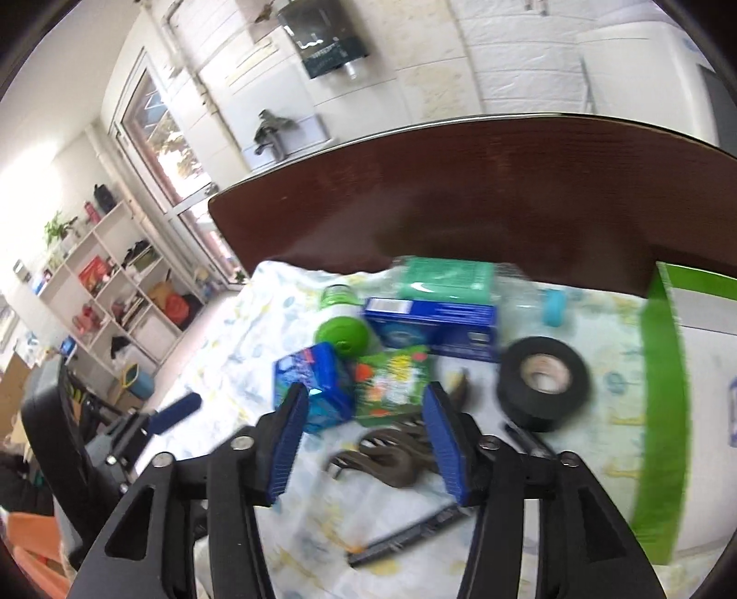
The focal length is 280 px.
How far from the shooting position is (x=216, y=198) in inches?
14.36

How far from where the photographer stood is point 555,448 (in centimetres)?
14.8

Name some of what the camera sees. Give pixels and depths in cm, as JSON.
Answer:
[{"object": "matt black tape roll", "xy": [544, 382], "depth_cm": 16.0}]

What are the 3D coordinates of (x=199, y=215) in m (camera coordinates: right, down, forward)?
(-1.154, -0.684, 1.613)

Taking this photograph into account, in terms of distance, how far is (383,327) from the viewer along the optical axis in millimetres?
234

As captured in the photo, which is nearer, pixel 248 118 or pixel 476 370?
pixel 476 370

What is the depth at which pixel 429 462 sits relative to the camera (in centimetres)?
16.1

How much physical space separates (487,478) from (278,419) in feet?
0.229

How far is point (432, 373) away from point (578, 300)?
0.149 meters

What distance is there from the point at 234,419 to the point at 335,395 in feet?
0.510

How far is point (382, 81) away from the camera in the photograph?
1.770 ft

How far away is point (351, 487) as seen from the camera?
184 millimetres

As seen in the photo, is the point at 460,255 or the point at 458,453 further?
the point at 460,255

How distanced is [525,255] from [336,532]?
266 mm

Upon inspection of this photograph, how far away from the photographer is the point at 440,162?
7.50 inches

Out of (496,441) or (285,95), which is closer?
(496,441)

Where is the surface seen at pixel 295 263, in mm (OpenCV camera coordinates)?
(-102, -73, 388)

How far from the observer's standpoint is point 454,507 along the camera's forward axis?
0.139m
